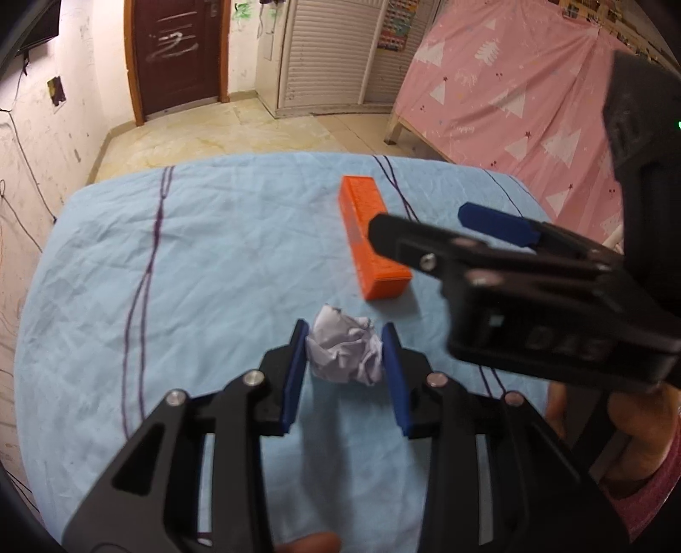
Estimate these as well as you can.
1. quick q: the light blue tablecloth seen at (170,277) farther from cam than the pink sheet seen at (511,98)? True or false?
False.
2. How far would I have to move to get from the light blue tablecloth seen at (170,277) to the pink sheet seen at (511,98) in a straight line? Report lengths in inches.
Looks like 61.5 in.
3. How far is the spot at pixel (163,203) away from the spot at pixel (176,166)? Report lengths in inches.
Approximately 2.0 in.
